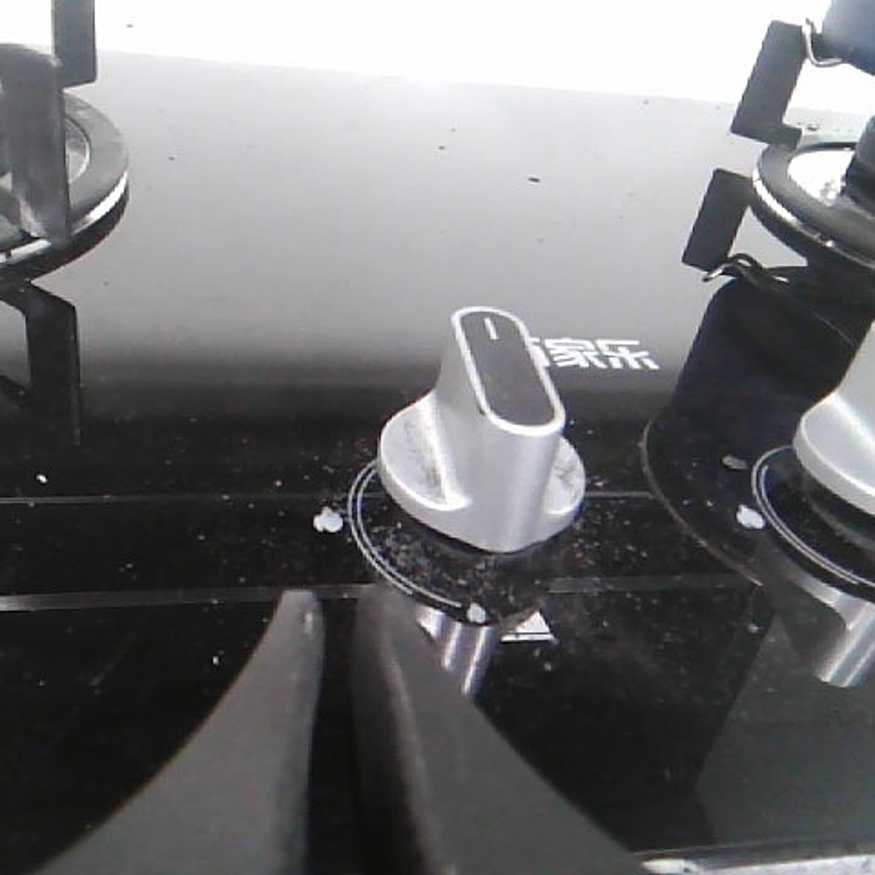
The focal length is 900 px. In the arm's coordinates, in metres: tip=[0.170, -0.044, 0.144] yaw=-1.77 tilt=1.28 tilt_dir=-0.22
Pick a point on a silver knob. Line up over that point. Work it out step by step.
Silver knob: pixel (483, 440)
Where the gripper would land: (313, 810)
Offset right in the picture ≈ 0.027 m
Offset up in the picture ≈ 0.054 m
Picture right, in the arm's axes = (cos(yaw), sin(yaw)) = (cos(-1.77), sin(-1.77)) = (-0.198, -0.980)
Picture up, in the arm's axes = (-sin(yaw), cos(yaw)) = (0.980, -0.198)
Move = offset right × picture right + offset up × picture up = 0.027 × (-0.198, -0.980) + 0.054 × (0.980, -0.198) = (0.048, -0.037) m
Target = tip + move = (0.170, -0.044) + (0.048, -0.037) = (0.218, -0.081) m
Distance to move = √(0.048² + (-0.037)²) = 0.061 m
Lined up already (within 0.02 m)? 0.061 ≥ 0.02, so no
